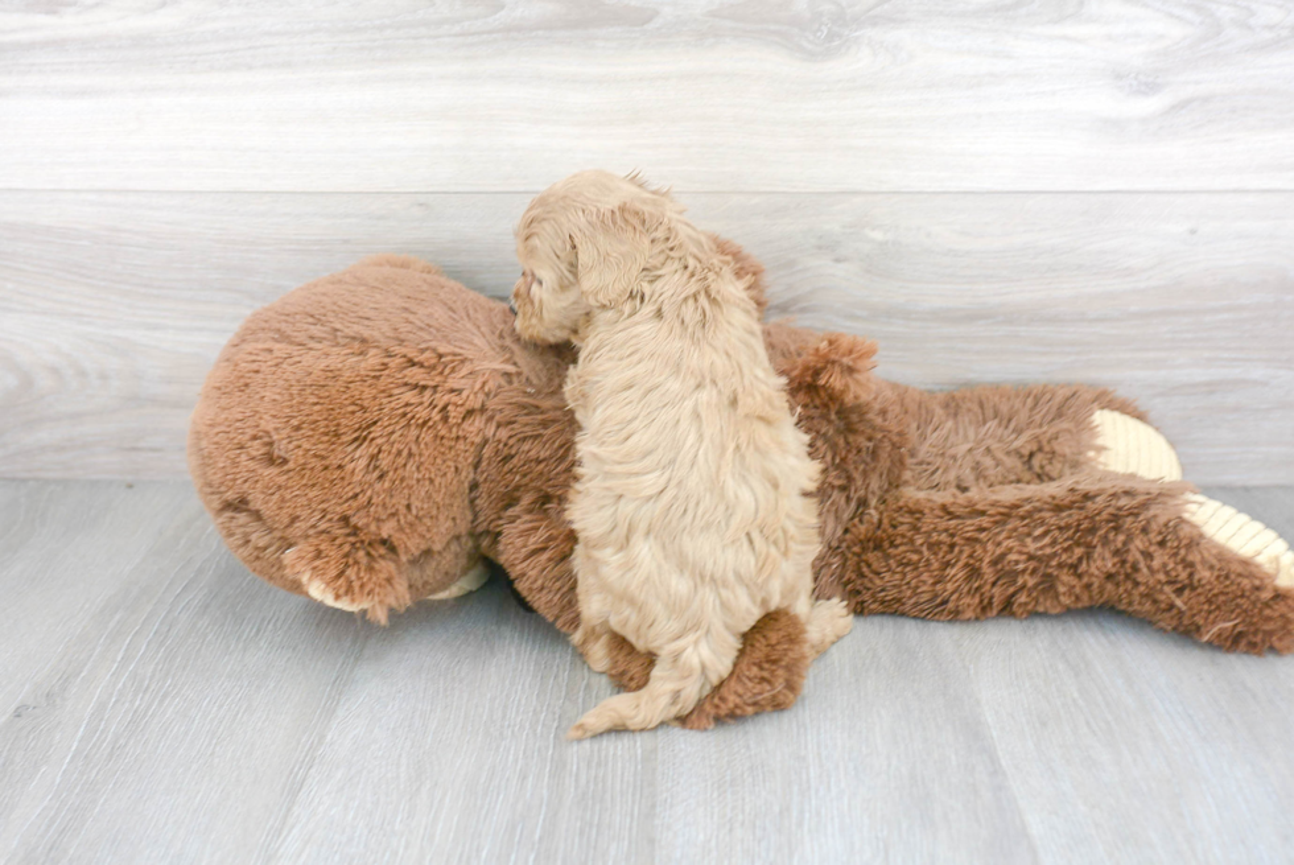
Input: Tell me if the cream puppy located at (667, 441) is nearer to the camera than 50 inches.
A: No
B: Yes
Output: B
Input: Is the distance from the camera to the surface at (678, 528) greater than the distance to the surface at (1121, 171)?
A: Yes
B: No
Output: B
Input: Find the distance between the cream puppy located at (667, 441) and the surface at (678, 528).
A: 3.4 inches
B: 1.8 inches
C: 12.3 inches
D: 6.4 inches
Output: B
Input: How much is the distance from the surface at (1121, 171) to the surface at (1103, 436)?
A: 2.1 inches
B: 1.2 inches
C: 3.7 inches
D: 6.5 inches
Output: D
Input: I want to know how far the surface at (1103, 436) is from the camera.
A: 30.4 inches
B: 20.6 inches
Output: A
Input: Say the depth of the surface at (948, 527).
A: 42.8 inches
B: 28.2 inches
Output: B
